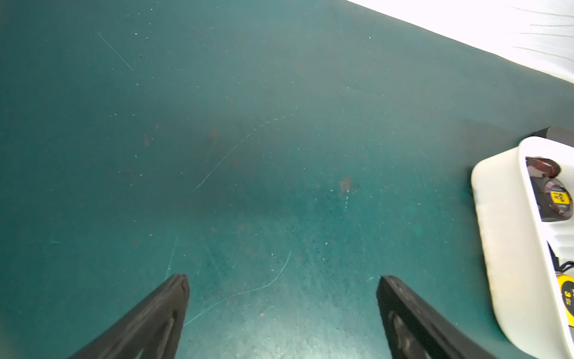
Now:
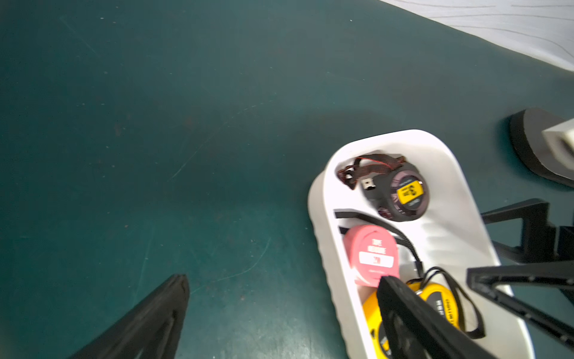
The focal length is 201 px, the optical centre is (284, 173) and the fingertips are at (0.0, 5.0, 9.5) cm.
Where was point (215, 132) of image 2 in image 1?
[238, 144]
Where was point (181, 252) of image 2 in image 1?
[203, 263]
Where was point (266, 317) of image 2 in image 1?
[286, 334]
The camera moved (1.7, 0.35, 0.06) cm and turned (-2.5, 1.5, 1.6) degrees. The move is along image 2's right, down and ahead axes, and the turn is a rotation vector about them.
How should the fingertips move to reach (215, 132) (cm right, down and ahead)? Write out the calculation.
Same point in image 1: (238, 144)
Lens distortion: small
Corrected for the turn = (238, 144) rotated by (2.5, -1.5, -1.6) degrees = (231, 136)
Disparity in x = 231 - 215 = 16 px
Pixels from centre = 231 - 284 = -53 px
Depth = (focal length · move right - pixels from centre · move ahead) / disparity = (201 · 1.7 - (-53) · 0.06) / 16 = (341.7 - (-3.18)) / 16 = 344.88 / 16 = 21.6 cm
Right of the camera ≈ -7.4 cm
Down from the camera ≈ -4.2 cm
Offset = (right, down, depth) - fingertips = (-7.4, -4.2, 21.6) - (0.0, 5.0, 9.5) = (-7.4, -9.2, 12.1) cm
Is that point where the fingertips would close? no
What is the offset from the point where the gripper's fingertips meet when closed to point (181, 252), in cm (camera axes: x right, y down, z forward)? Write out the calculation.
Same point in image 1: (203, 263)
Lens distortion: small
Corrected for the turn = (203, 263) rotated by (2.5, -1.5, -1.6) degrees = (201, 256)
Disparity in x = 201 - 181 = 20 px
Pixels from centre = 201 - 284 = -83 px
Depth = (focal length · move right - pixels from centre · move ahead) / disparity = (201 · 1.7 - (-83) · 0.06) / 20 = (341.7 - (-4.98)) / 20 = 346.68 / 20 = 17.3 cm
Right of the camera ≈ -8.8 cm
Down from the camera ≈ 6.3 cm
Offset = (right, down, depth) - fingertips = (-8.8, 6.3, 17.3) - (0.0, 5.0, 9.5) = (-8.8, 1.3, 7.8) cm
Is that point where the fingertips would close? no
